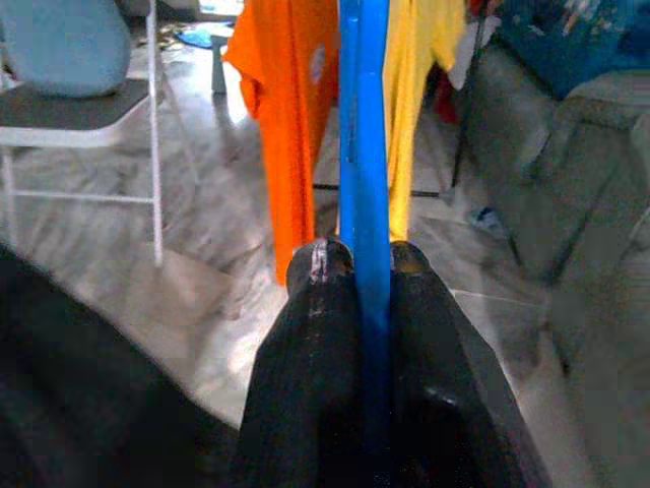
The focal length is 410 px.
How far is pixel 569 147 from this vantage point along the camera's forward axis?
884 mm

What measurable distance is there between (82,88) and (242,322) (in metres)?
0.656

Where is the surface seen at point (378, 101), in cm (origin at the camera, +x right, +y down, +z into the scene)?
(1.1, -2.9, 8.7)

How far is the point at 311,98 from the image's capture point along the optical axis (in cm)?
75.1

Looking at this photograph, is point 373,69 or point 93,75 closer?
point 373,69

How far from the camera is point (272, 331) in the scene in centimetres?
6.7

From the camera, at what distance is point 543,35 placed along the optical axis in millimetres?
1023

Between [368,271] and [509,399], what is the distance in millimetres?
29

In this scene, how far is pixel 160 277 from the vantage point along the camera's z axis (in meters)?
1.061

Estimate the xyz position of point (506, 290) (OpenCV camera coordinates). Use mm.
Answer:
(471, 131, 1078)

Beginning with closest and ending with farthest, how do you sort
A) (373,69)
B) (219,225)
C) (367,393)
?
1. (367,393)
2. (373,69)
3. (219,225)

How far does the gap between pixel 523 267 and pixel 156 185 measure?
94.8 cm

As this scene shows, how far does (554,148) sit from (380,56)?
0.983m

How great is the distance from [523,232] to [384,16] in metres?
1.074

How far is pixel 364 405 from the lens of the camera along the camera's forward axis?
65 mm

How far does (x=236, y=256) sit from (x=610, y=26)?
3.254 ft

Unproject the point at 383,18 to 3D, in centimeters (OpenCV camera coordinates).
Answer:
(1.2, -4.8, 9.0)

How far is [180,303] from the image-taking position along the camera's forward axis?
3.293ft

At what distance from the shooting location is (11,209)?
104.8 centimetres

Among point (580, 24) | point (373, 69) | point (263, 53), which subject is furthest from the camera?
point (580, 24)

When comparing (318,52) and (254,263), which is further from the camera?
(254,263)

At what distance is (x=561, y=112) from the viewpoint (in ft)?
2.953
